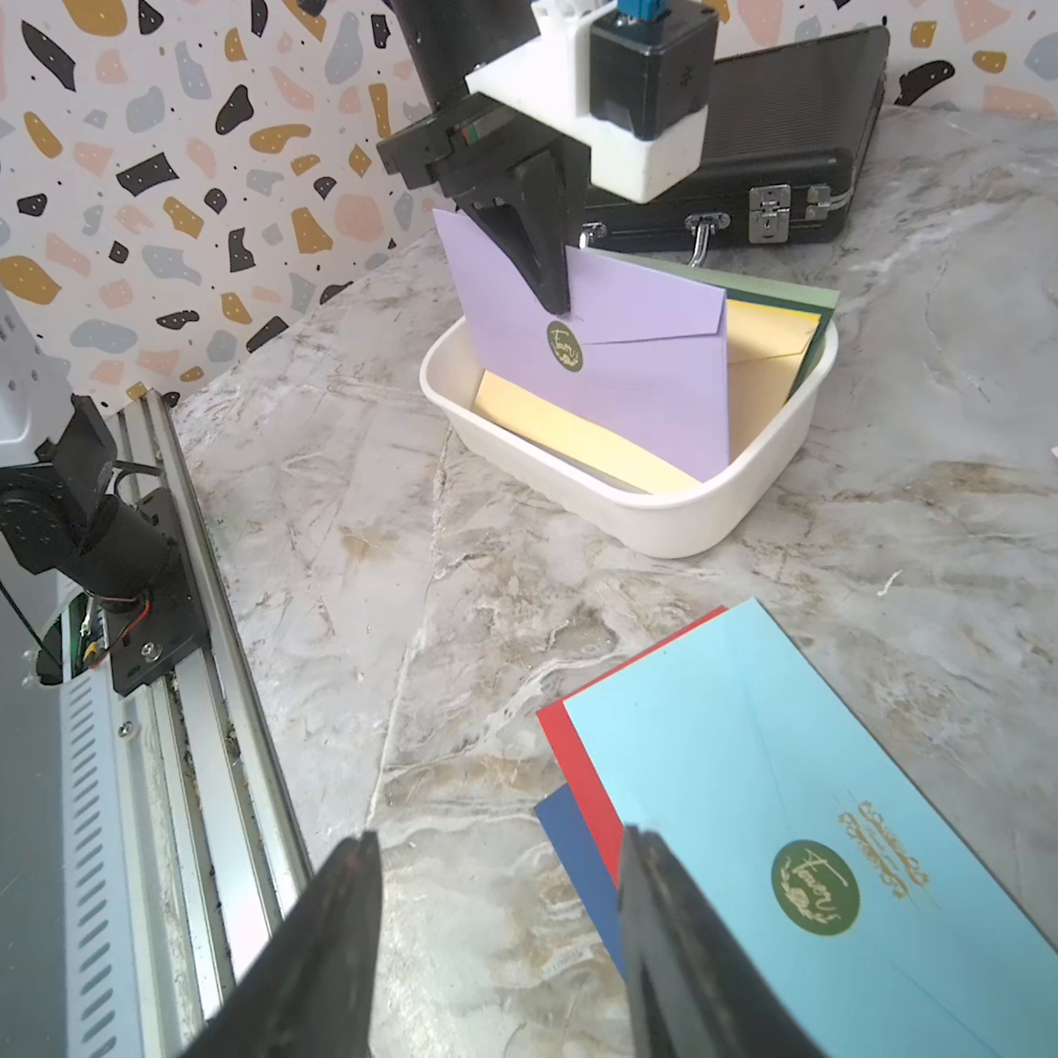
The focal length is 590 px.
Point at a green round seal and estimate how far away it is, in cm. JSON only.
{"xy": [815, 883], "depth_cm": 22.9}
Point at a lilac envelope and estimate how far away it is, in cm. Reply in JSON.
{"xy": [650, 383], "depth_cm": 31.1}
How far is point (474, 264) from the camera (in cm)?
35.2
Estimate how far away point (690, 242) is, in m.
0.492
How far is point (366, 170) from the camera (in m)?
0.707
